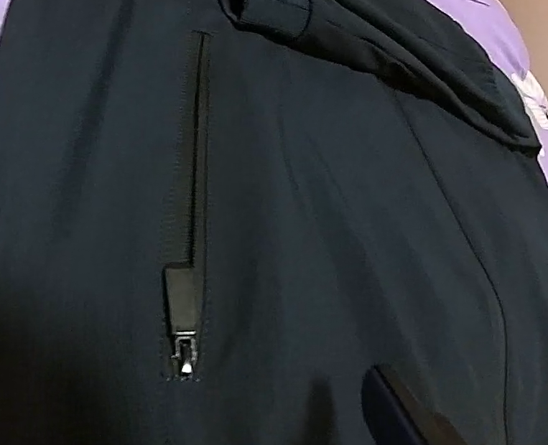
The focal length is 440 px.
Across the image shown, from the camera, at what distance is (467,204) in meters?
0.27

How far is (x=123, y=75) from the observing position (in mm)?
160

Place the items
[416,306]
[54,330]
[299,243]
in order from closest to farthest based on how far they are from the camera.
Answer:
[54,330] → [299,243] → [416,306]

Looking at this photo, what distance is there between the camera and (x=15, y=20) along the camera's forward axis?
0.459ft

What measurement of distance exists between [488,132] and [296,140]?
27.5 centimetres

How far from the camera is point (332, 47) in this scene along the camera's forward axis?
267 mm

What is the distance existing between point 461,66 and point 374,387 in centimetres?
37.2

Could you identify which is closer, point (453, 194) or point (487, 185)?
point (453, 194)

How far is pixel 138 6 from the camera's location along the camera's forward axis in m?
0.19

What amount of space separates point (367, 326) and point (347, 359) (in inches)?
0.74

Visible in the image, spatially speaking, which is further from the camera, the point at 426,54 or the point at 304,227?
the point at 426,54

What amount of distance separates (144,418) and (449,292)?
161 mm

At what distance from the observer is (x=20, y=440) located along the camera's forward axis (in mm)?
80

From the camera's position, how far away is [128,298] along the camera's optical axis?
0.12m

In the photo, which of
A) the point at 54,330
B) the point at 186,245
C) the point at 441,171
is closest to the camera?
the point at 54,330

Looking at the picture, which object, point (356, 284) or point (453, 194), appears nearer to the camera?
point (356, 284)

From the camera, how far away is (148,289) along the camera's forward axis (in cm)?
12.2

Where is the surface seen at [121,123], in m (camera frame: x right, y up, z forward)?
(-0.053, 0.036, 0.147)

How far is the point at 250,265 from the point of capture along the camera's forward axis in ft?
0.48

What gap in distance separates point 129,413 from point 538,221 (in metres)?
0.38

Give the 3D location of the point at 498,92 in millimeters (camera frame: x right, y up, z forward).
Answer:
(233, 135, 398)

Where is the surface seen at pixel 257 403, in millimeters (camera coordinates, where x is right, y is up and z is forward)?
(-4, -53, 123)

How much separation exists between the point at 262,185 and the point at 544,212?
1.149ft
